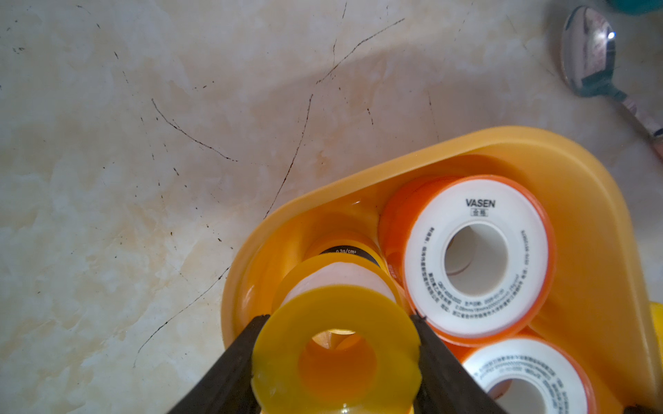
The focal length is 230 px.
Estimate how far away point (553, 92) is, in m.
0.137
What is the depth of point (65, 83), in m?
0.140
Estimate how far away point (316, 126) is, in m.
0.141
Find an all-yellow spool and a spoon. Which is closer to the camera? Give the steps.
All-yellow spool: pixel (337, 308), depth ≈ 7.1 cm
Spoon: pixel (588, 53), depth ≈ 13.0 cm
Comparison: 7.1 < 13.0
Closer: all-yellow spool
